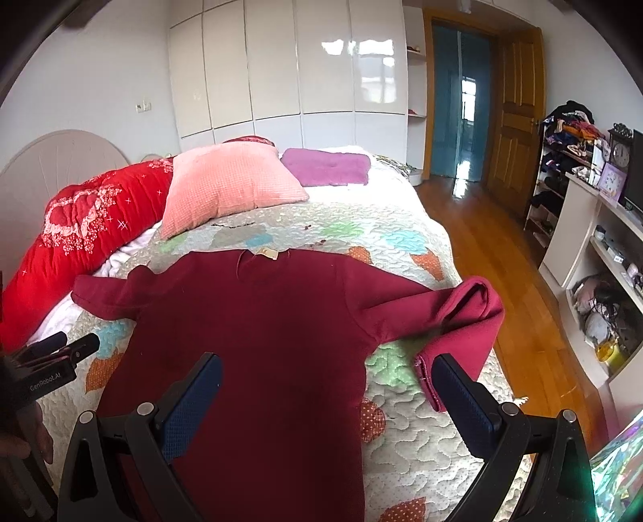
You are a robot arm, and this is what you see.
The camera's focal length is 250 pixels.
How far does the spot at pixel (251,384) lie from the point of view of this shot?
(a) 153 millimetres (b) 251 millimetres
(b)
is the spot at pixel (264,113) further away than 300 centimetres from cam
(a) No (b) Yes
(a)
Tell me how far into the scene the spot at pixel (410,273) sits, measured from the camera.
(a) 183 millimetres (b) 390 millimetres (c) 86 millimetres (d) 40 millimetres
(b)
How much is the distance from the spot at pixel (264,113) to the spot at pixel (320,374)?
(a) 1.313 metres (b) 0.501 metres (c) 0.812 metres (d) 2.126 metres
(d)
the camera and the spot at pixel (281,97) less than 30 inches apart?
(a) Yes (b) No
(b)
